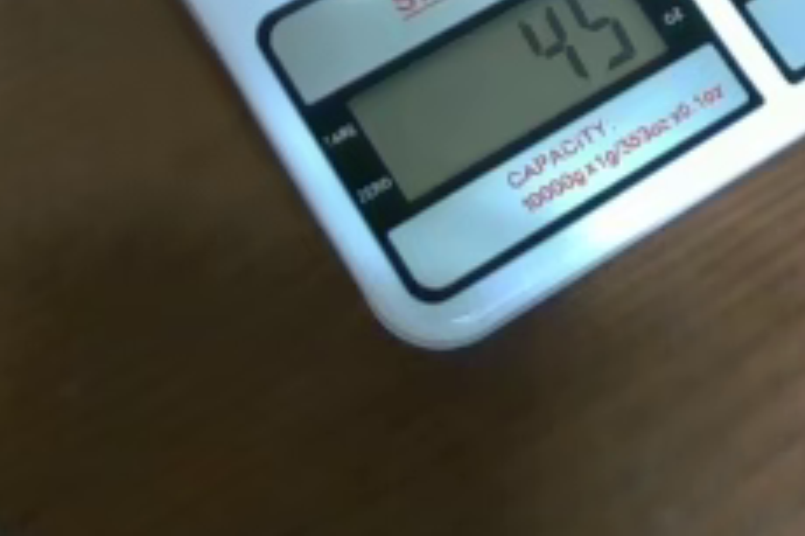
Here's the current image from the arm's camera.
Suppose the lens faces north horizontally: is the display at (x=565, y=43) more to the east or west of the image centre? East.
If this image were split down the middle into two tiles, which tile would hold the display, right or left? Right.
